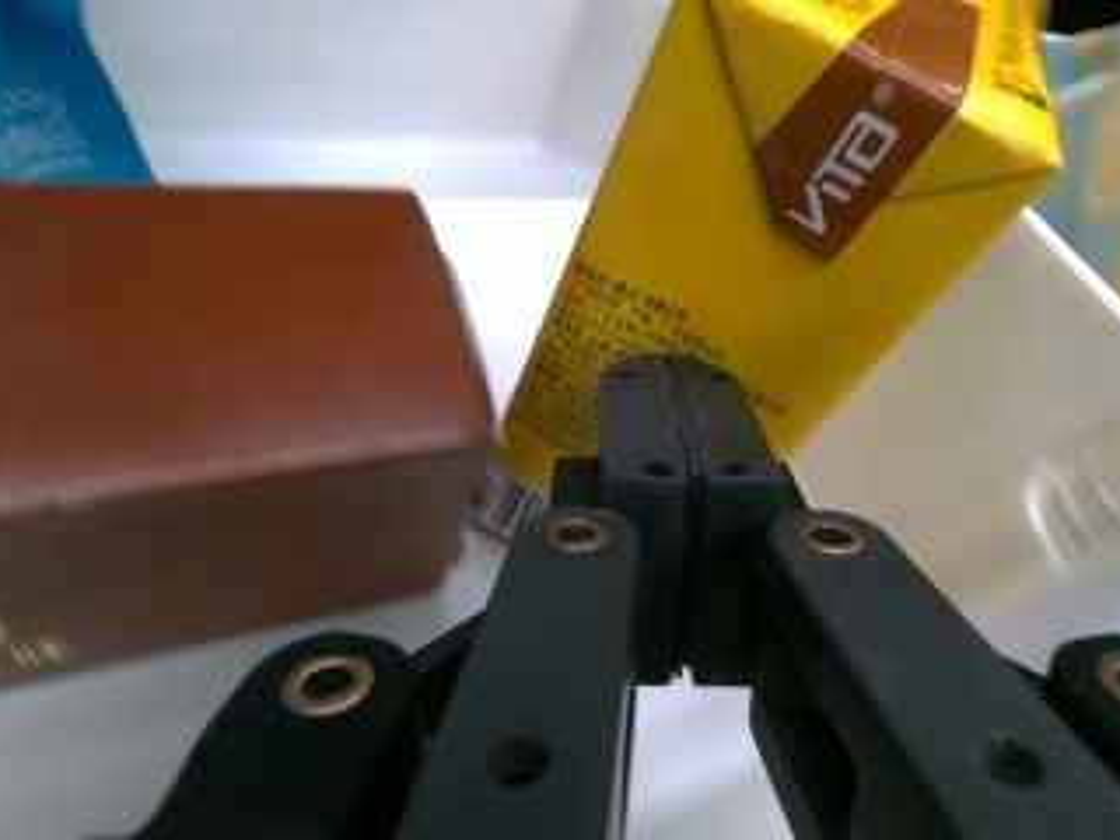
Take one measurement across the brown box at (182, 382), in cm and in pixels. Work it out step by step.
Physical span ≈ 6.9 cm
Opposite edges: (182, 190), (182, 645)
Span in the image = 645 − 190 = 455 px
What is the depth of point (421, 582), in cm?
13.3
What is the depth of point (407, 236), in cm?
11.5
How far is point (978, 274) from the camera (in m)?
0.136
